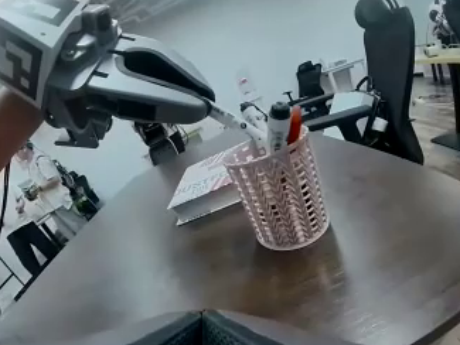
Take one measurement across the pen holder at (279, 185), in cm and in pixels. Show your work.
Real size ≈ 7.5 cm
Opposite edges: (242, 204), (318, 183)
Size in pixels = √((318 − 242)² + (204 − 183)²) = 79 px
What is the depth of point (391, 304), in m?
0.113
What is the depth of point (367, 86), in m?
0.788
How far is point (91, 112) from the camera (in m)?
0.183
